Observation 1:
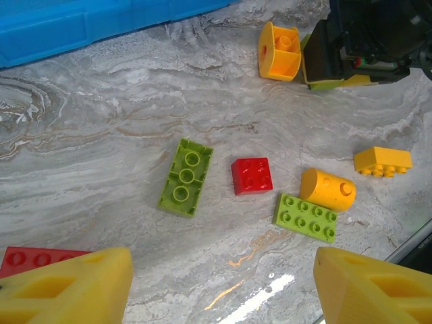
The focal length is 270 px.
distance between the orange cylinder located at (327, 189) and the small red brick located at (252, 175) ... 74 millimeters.
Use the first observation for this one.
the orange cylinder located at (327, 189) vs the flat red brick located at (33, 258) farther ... The orange cylinder.
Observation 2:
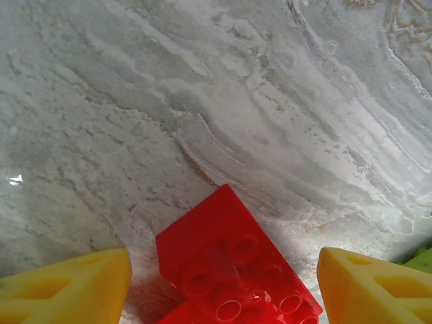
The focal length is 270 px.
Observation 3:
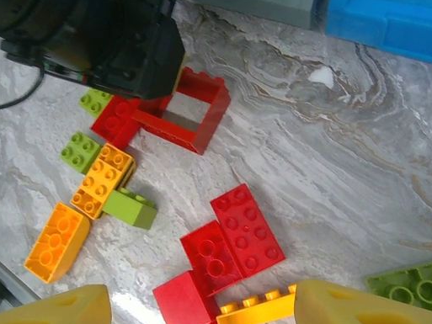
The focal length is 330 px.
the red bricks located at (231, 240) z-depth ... 243 millimeters.
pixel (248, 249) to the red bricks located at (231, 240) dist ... 15 millimeters.
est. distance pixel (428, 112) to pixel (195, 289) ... 218 millimeters.
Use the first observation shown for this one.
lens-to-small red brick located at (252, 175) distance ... 247 millimeters.
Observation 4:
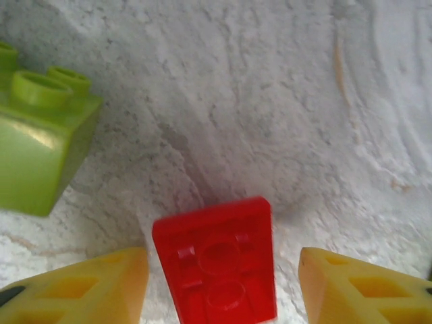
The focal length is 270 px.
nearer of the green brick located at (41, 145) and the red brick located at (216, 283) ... The green brick.
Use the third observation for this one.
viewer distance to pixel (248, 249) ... 238 millimeters.
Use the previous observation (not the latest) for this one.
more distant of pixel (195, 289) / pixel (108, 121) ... Pixel (108, 121).
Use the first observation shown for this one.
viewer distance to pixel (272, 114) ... 295 millimeters.
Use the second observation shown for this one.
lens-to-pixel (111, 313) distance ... 80 millimeters.
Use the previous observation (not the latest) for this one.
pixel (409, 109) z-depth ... 260 millimeters.
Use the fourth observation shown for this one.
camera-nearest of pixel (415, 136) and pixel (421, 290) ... Pixel (421, 290).
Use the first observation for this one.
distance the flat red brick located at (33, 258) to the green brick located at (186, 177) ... 124 millimeters.
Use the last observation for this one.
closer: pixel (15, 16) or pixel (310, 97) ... Pixel (15, 16).
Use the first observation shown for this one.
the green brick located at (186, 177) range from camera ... 232 millimeters.
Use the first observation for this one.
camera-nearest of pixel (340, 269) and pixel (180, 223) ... Pixel (340, 269).
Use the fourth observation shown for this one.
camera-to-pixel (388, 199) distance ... 112 millimeters.
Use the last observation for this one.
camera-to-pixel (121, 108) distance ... 75 millimeters.
